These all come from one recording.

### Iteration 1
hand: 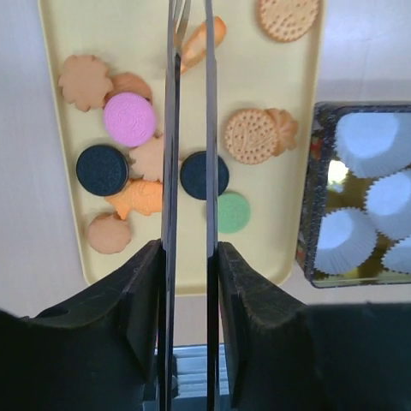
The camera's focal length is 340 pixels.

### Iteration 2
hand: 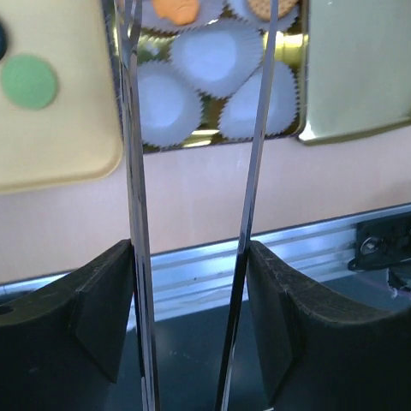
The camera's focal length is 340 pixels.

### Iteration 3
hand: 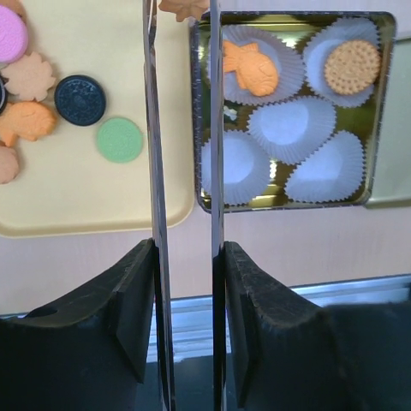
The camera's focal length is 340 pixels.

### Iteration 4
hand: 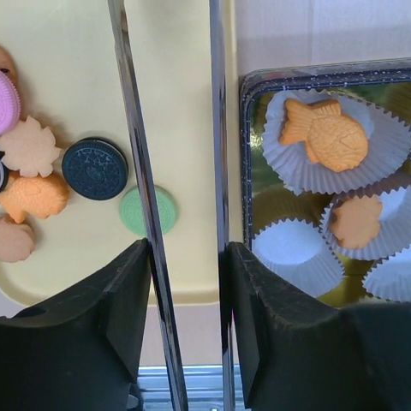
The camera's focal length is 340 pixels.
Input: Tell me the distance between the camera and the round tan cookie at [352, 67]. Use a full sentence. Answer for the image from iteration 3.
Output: From where the picture was taken, the round tan cookie at [352, 67] is about 305 mm away.
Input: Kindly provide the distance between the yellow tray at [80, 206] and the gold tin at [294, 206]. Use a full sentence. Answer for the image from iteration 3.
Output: Measured in 3D, the distance from the yellow tray at [80, 206] to the gold tin at [294, 206] is 221 mm.
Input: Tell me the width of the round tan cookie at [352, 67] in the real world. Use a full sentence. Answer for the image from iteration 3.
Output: The span of the round tan cookie at [352, 67] from edge to edge is 47 mm.
